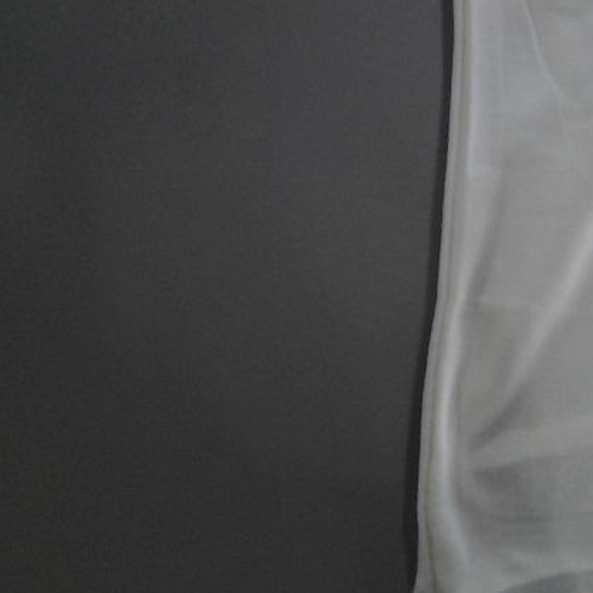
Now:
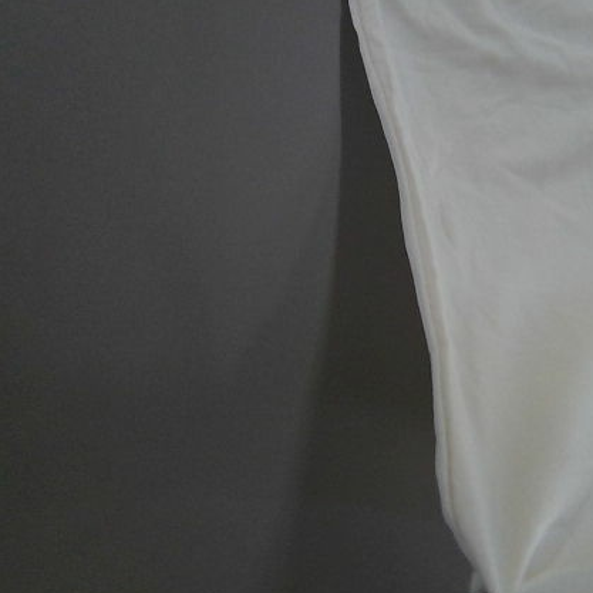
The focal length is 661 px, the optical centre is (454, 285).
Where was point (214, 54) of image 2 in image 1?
out of view
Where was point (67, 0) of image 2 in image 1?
out of view
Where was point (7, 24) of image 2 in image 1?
out of view
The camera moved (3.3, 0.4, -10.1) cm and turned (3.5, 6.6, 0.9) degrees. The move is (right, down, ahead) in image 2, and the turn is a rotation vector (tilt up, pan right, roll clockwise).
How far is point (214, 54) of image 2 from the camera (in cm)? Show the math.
In image 1: out of view, so can't triangulate
Depth ≈ 26.3 cm
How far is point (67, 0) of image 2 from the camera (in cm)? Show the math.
In image 1: out of view, so can't triangulate
Depth ≈ 25.2 cm
